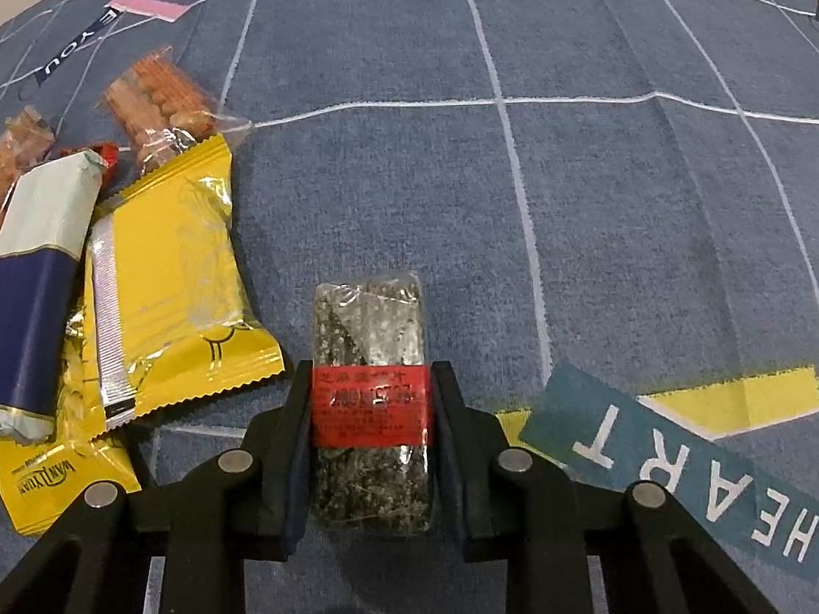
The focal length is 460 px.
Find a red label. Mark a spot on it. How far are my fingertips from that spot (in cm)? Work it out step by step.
Where the fingertips would meet: pixel (377, 386), depth ~ 12.9 cm
Red label: pixel (358, 405), depth ~ 9.4 cm
Ahead = object depth - fingertip depth = 9.4 - 12.9 = -3.5 cm
Right of the fingertips ~ -0.5 cm
Down from the fingertips ~ -0.6 cm
Straight-line distance = sqrt(ahead**2 + right**2 + down**2) = sqrt((-3.5)**2 + (-0.5)**2 + (-0.6)**2) = 3.6 cm
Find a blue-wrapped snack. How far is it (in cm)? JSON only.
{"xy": [15, 349], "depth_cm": 11.4}
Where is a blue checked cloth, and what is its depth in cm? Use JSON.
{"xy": [594, 113], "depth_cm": 16.3}
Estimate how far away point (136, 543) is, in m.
0.061
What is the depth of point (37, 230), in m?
0.136
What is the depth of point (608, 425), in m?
0.113
